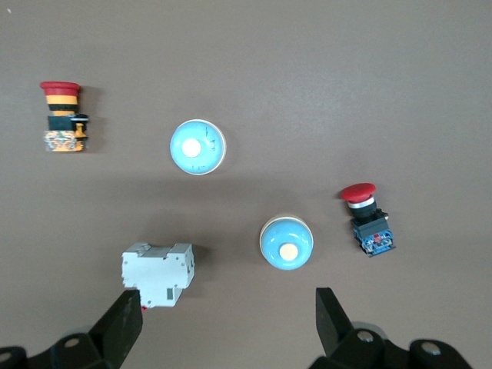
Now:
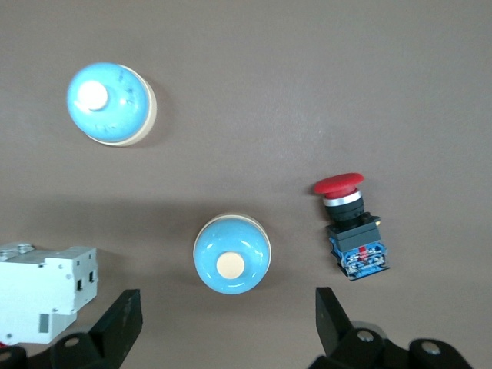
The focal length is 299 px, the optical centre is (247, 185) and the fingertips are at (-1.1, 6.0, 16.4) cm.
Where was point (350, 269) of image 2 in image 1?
[368, 249]
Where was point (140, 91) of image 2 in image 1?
[218, 139]
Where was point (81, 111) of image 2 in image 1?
[183, 157]
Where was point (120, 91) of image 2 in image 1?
[207, 143]
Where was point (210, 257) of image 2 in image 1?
[274, 247]
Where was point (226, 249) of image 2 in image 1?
[284, 241]
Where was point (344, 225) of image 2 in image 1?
[363, 220]
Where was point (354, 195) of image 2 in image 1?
[370, 200]
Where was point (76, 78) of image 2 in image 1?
[176, 133]
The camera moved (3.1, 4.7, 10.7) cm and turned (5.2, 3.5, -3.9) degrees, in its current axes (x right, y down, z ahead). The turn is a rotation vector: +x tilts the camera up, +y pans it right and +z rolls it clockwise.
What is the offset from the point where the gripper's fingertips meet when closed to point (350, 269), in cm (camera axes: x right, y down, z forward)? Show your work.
In image 1: (368, 249)
Lens distortion: small
With the camera's turn undone = (368, 249) rotated by (-5.2, -3.5, 3.9) degrees = (344, 284)
Shift in y = 284 - 269 = 15 px
Pixels from centre = 284 - 185 = 99 px
Depth = (focal length × move down - pixels from centre × move ahead) / shift = (299 × 4.7 - 99 × 10.7) / 15 = (1405.3 - 1059.3) / 15 = 346 / 15 = 23.1 cm
Right of the camera = (x - centre x) × depth / focal length = (350 - 247) × 23.1 / 299 = 8.0 cm
Down from the camera = (y - centre y) × depth / focal length = (269 - 185) × 23.1 / 299 = 6.5 cm
Offset = (right, down, depth) - fingertips = (8.0, 6.5, 23.1) - (-1.1, 6.0, 16.4) = (9.1, 0.5, 6.7) cm
Is that point where the fingertips would close? no
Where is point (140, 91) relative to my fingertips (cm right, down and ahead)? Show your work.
In image 1: (218, 139)
Lens distortion: small
With the camera's turn undone = (218, 139) rotated by (-5.2, -3.5, 3.9) degrees = (202, 164)
Shift in y = 164 - 91 = 73 px
Pixels from centre = 164 - 185 = -21 px
Depth = (focal length × move down - pixels from centre × move ahead) / shift = (299 × 4.7 - (-21) × 10.7) / 73 = (1405.3 - (-224.7)) / 73 = 1630 / 73 = 22.3 cm
Right of the camera = (x - centre x) × depth / focal length = (140 - 247) × 22.3 / 299 = -8.0 cm
Down from the camera = (y - centre y) × depth / focal length = (91 - 185) × 22.3 / 299 = -7.0 cm
Offset = (right, down, depth) - fingertips = (-8.0, -7.0, 22.3) - (-1.1, 6.0, 16.4) = (-6.9, -13.0, 5.9) cm
Is that point where the fingertips would close? no
